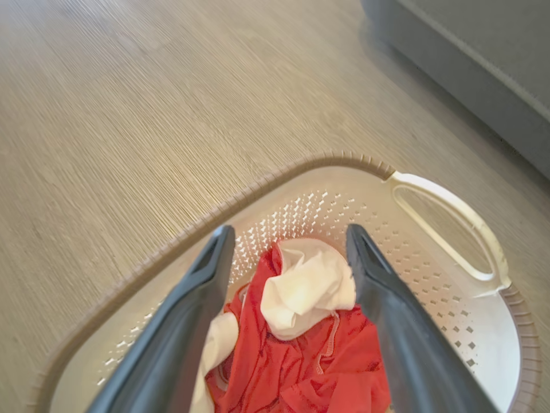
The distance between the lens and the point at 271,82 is 17 in.
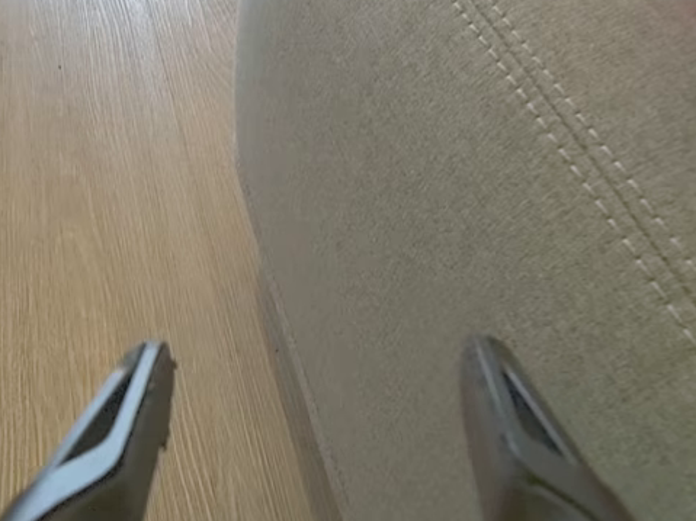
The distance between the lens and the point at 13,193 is 23 in.
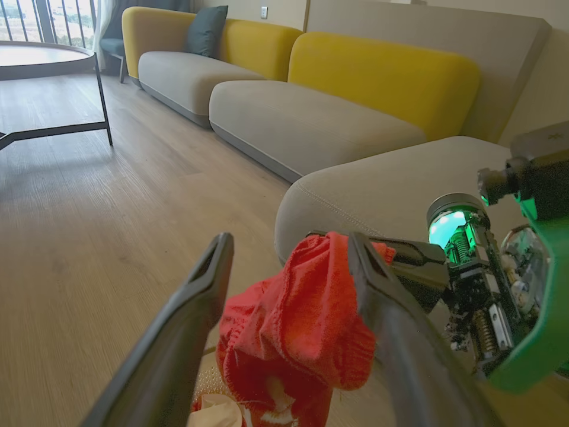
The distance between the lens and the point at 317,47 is 68 in.
